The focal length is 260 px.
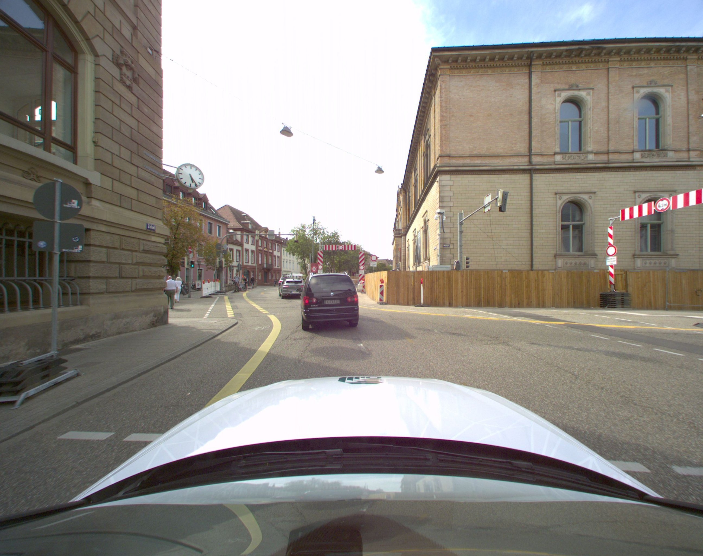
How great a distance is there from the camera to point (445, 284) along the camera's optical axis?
14.6 m

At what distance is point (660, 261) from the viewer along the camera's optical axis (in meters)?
18.8

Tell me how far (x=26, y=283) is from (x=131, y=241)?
8.18 ft

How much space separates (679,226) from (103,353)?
3165cm

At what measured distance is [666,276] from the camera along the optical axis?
44.1ft

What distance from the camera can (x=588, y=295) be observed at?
558 inches

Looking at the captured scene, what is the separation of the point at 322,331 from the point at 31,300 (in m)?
6.71

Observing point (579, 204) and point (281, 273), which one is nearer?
point (579, 204)

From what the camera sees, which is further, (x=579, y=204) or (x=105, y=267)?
(x=579, y=204)

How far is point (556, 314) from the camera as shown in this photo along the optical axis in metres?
11.4

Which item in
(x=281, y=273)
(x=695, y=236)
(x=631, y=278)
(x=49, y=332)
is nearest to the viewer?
(x=49, y=332)

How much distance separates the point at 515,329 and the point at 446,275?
6.87 meters

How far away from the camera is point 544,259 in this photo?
1923cm

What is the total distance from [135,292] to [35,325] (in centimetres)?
269

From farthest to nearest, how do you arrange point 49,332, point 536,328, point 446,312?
point 446,312, point 536,328, point 49,332

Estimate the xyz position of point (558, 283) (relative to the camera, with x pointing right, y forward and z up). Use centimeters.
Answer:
(1093, 1425, -34)

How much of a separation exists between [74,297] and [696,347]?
14.9 meters

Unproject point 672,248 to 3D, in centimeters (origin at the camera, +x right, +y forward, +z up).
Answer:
(2247, 1873, 199)

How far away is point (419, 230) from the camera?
29.5 metres

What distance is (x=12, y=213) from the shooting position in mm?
4853

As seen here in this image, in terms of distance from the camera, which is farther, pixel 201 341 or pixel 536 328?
pixel 536 328

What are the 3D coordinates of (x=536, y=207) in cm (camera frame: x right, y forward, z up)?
(1319, 1932, 498)

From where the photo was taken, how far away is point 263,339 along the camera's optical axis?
6.92 meters
